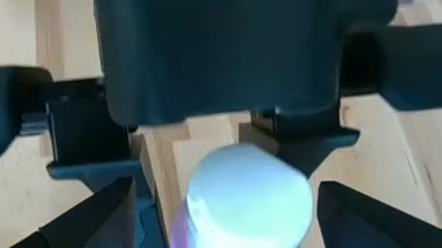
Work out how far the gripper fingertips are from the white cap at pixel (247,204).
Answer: I'd put it at 22 mm.
